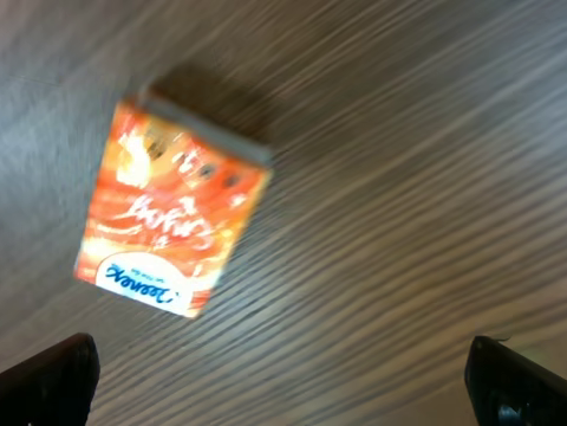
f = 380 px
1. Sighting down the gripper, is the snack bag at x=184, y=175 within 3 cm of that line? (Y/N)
N.
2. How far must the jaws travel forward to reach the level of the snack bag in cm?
4.6 cm.
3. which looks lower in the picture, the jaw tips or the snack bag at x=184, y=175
The jaw tips.
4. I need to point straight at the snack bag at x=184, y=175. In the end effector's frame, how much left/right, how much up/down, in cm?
3.2 cm left; 3.0 cm up.
